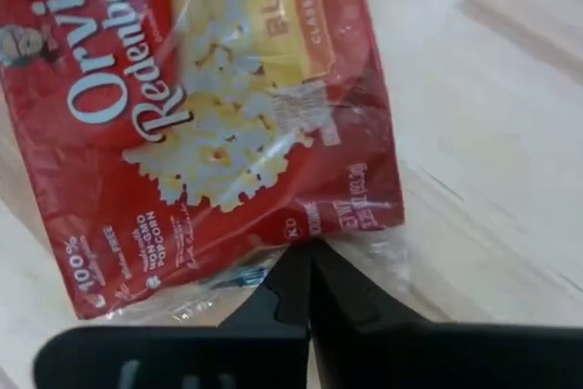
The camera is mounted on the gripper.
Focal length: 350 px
Q1. Please report the distance between the fingertips and the popcorn bag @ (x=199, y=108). Give it in cm. Return JSON.
A1. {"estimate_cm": 5.4}

